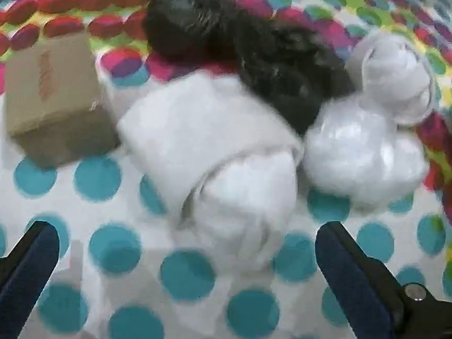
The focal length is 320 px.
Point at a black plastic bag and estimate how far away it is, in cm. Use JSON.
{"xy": [282, 60], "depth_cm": 13.8}
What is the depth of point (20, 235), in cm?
13.7
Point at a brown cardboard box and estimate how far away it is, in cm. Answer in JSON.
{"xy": [59, 121], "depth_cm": 12.2}
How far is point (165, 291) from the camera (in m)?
0.128
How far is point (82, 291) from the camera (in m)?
0.126
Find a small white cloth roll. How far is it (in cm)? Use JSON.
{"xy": [219, 157], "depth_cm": 10.9}
